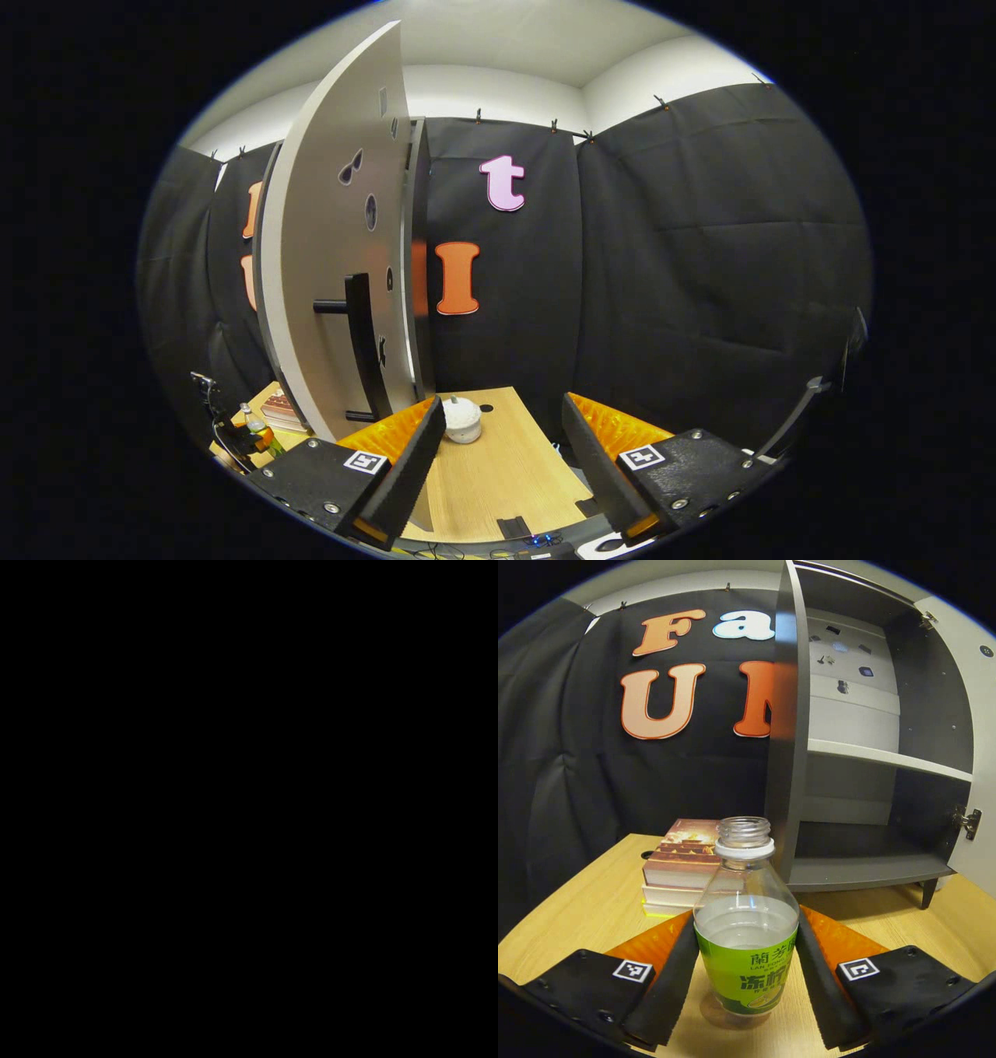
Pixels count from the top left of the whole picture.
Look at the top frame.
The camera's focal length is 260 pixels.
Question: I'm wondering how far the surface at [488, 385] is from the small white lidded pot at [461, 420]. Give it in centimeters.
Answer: About 47 cm

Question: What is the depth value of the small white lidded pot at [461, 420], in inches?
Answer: About 25 in

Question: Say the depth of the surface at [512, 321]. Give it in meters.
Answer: About 1.09 m

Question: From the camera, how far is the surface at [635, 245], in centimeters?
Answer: About 87 cm

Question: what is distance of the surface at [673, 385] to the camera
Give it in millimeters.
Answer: About 651 mm

